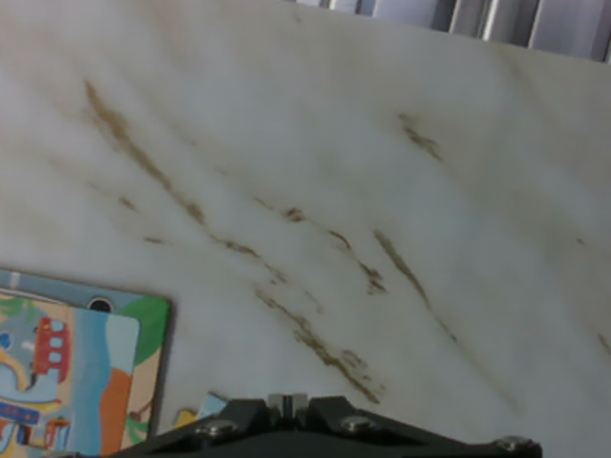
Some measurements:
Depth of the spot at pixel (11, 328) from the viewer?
39.0 cm
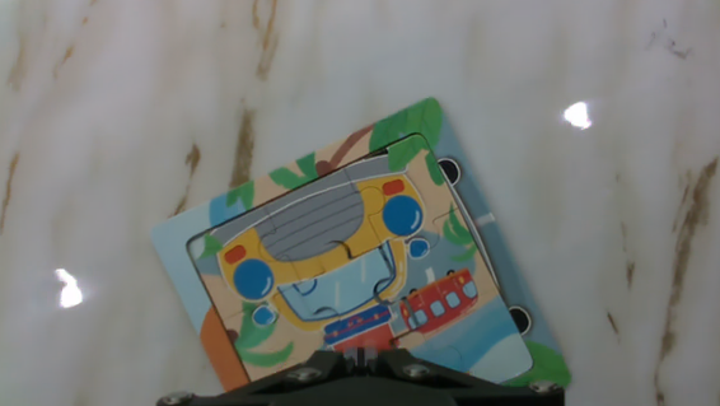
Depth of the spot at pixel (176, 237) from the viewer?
26.6 cm
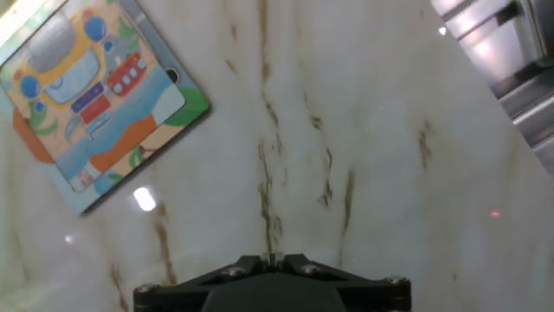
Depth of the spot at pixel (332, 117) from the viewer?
28.2 cm
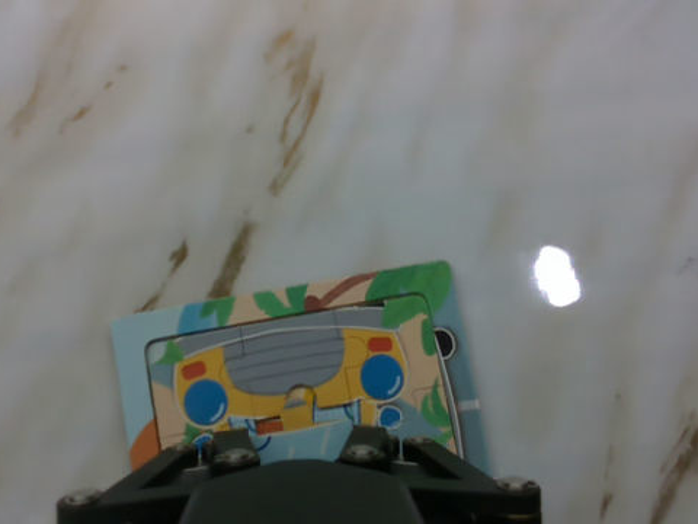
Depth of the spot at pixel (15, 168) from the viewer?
27.8 cm
